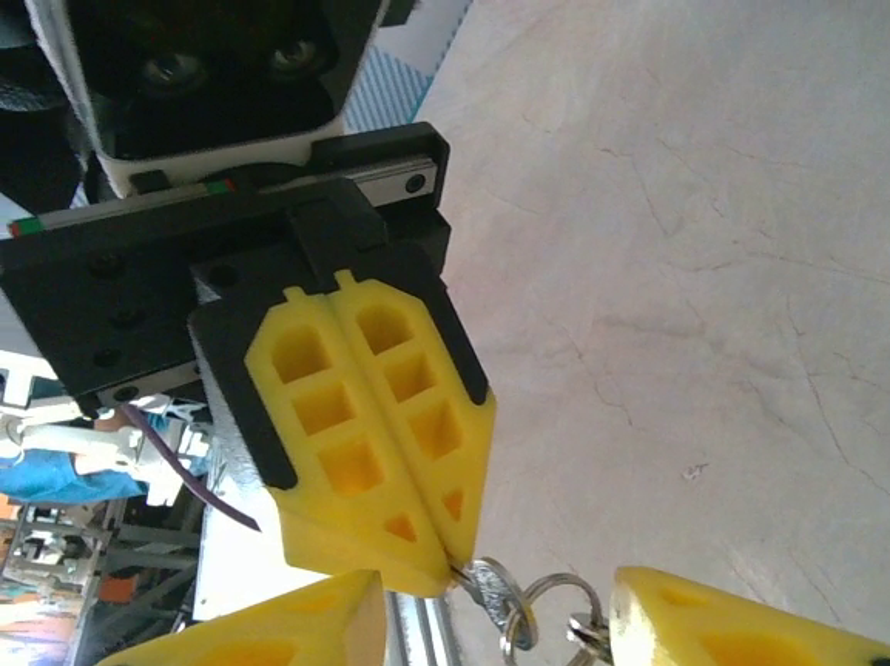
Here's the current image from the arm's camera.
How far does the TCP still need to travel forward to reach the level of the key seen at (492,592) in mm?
7 millimeters
